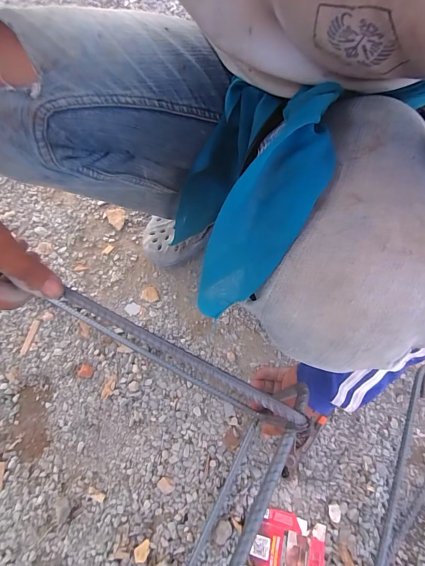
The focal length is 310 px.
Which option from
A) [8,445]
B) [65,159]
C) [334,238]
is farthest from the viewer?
[8,445]

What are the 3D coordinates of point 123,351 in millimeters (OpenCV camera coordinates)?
(-151, 115, 524)

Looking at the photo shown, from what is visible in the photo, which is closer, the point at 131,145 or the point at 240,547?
the point at 240,547

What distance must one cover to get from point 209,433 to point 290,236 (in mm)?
412

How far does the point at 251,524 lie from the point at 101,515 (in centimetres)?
32.9

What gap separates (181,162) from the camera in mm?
362

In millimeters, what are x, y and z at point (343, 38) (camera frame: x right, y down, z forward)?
(82, -154, 195)

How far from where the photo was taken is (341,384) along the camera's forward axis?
13.99 inches

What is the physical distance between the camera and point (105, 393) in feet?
1.645

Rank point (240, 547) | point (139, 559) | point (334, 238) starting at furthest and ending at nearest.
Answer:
point (139, 559)
point (240, 547)
point (334, 238)

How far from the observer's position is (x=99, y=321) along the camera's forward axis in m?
0.542

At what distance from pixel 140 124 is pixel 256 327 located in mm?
371

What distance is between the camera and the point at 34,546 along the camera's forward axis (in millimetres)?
426

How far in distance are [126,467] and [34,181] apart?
1.368 ft

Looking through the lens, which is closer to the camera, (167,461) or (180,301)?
(167,461)

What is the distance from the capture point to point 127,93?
0.292 m

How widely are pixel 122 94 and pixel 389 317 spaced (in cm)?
29.2

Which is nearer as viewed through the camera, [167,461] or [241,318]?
[167,461]

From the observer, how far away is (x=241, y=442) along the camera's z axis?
1.579ft

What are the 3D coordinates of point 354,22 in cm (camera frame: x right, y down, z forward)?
(8.3, -15.3, 18.1)

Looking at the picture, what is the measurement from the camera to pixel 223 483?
45.6 centimetres

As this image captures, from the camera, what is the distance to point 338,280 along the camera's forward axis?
15.7cm

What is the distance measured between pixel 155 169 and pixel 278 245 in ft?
0.850
